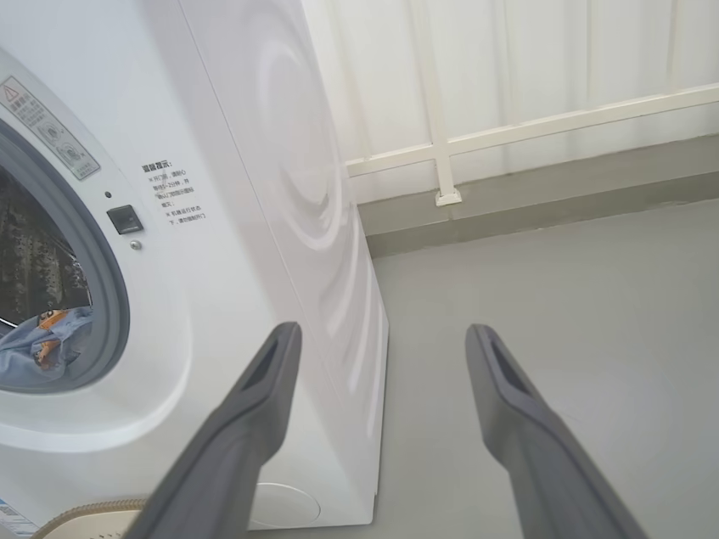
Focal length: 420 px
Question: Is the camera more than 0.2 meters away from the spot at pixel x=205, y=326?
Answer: yes

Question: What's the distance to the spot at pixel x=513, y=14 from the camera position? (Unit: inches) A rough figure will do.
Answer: 42 inches.

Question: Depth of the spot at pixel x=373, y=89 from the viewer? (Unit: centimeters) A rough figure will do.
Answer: Close to 117 centimeters.

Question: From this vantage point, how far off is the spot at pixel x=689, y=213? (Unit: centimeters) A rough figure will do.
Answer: Its depth is about 100 centimeters.

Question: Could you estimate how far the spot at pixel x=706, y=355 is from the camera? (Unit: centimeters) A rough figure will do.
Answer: Its depth is about 63 centimeters.

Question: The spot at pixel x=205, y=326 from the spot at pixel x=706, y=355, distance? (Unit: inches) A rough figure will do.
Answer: About 29 inches.

